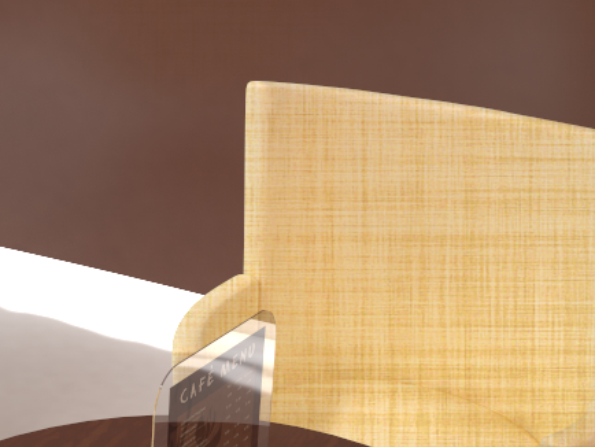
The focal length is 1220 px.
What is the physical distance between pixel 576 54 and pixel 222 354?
1.82m

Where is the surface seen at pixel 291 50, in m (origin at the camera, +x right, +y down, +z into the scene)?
(-0.02, -0.45, 3.13)

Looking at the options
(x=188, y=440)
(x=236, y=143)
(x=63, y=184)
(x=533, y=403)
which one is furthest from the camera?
(x=63, y=184)

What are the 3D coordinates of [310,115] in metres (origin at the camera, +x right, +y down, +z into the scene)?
(0.02, -0.19, 2.16)

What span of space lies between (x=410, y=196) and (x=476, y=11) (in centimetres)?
83

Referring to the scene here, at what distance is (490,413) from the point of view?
2.21 metres

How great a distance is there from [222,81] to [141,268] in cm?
63

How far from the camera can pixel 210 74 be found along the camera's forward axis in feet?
10.7

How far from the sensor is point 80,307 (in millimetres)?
3572

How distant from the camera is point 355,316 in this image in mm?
2276

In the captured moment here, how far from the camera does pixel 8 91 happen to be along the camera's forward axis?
138 inches

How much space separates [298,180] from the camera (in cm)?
217

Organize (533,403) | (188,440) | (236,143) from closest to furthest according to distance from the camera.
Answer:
(188,440), (533,403), (236,143)

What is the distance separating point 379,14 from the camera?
299 centimetres

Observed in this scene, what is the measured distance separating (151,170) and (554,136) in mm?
1582

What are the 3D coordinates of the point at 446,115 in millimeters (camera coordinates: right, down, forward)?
(267, -193, 2172)

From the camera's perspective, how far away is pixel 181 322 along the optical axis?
6.54 ft

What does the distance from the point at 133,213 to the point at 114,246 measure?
0.13 meters

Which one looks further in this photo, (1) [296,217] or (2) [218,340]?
(1) [296,217]

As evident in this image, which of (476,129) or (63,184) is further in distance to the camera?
(63,184)

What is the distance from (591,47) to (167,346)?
4.63ft

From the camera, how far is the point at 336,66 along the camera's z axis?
3.09 meters

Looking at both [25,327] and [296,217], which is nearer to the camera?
[296,217]
